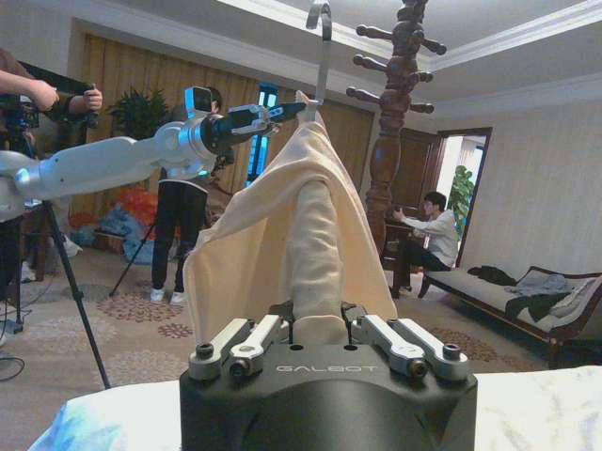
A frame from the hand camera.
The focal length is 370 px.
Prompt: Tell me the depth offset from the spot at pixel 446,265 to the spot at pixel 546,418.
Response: -3.10 m.

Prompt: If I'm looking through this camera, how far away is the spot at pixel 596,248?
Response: Looks like 3.23 m.

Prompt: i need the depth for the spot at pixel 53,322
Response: Approximately 2.15 m.

